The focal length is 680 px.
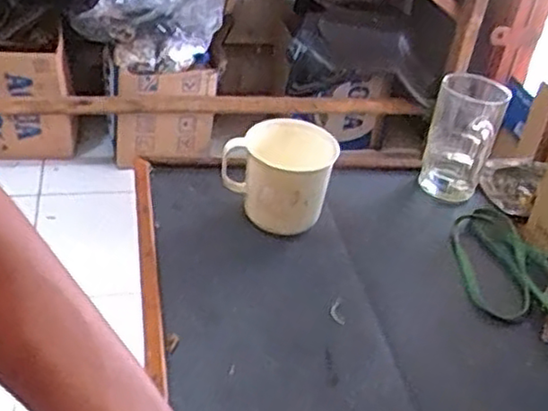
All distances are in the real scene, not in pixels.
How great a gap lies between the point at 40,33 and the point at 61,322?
1.59m

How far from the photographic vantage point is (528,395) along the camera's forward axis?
21.43 inches

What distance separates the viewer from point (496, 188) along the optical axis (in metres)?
0.81

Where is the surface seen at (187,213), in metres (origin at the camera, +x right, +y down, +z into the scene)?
(-0.088, 0.008, 0.696)

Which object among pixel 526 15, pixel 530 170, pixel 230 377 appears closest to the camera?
pixel 230 377

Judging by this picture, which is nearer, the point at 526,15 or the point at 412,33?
the point at 526,15

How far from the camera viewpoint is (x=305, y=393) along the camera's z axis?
54.2 cm

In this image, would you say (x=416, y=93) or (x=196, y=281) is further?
(x=416, y=93)

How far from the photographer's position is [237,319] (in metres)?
0.59

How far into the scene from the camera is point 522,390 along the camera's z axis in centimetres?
54.6

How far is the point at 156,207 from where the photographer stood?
70.4 cm

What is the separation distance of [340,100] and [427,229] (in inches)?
47.98

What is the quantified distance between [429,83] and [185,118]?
0.65 meters

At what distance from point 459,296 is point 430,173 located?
0.19 m

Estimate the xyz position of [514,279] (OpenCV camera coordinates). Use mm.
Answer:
(234, 72, 659)

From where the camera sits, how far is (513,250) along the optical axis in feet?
2.23

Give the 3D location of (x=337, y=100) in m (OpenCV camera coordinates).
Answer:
(0.180, -0.298, 1.894)

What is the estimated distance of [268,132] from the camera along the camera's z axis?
0.69 meters

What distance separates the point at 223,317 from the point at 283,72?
4.930 ft

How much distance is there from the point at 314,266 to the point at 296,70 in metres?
1.40

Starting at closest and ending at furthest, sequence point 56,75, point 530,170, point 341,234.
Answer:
point 341,234, point 530,170, point 56,75

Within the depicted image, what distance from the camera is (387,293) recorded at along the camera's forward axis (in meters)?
0.64

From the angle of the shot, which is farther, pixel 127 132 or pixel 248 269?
pixel 127 132
